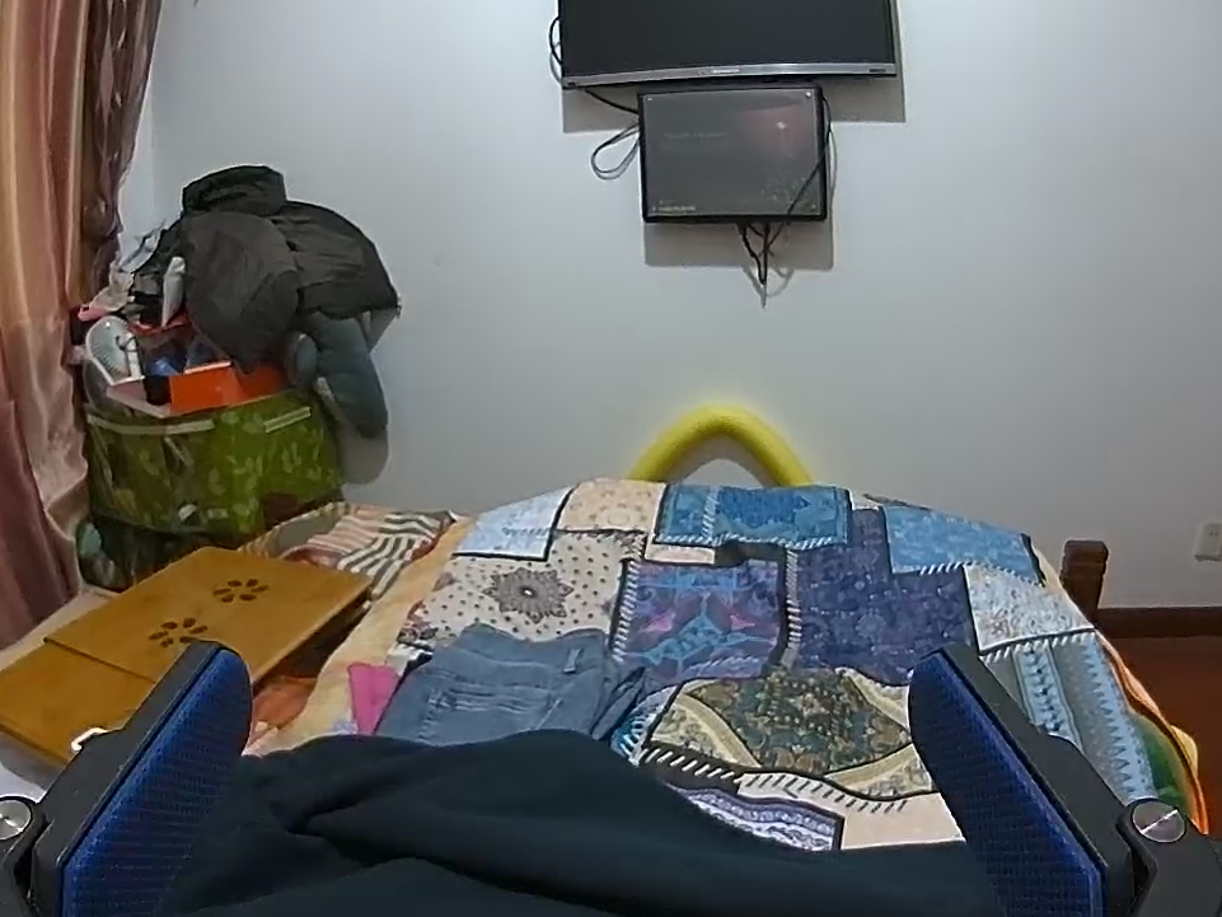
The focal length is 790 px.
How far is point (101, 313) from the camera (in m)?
1.825
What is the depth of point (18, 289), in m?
1.608
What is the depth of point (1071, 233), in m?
1.433
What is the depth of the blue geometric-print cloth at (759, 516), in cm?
105.1
